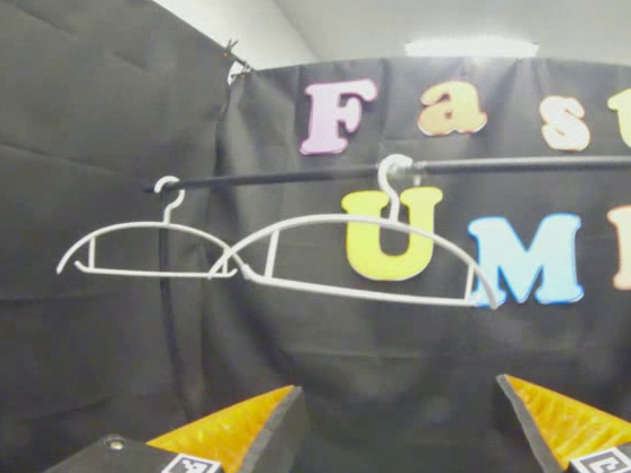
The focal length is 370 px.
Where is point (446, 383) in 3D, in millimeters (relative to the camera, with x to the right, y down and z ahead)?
(401, 557, 1040)

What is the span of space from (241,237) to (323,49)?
2.138 m

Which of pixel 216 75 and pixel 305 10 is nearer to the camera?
pixel 216 75

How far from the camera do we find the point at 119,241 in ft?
3.517

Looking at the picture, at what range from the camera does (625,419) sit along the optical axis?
31.38 inches

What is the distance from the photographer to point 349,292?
1.357 feet

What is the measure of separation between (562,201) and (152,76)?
5.123ft

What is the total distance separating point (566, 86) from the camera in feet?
3.281

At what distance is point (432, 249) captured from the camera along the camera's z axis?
3.656 ft

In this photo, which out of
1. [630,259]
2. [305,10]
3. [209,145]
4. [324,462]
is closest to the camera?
[630,259]

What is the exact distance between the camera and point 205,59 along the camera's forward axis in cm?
139.2

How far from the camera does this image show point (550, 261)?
0.982m

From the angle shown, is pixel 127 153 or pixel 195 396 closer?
pixel 127 153

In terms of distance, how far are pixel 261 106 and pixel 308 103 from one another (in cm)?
20.6

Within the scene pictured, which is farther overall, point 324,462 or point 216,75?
point 216,75

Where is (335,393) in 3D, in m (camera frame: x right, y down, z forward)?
(0.044, 0.617, 1.150)

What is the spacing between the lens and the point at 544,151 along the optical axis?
1.027 metres

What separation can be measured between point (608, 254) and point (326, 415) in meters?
1.172

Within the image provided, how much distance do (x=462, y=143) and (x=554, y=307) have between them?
0.713 metres

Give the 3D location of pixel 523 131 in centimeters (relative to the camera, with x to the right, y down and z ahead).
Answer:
(71.2, -41.4, 105.3)

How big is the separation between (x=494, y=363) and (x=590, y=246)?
0.551 meters

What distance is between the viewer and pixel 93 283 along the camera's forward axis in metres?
0.965

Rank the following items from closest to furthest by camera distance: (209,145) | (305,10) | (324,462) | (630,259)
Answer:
1. (630,259)
2. (324,462)
3. (209,145)
4. (305,10)
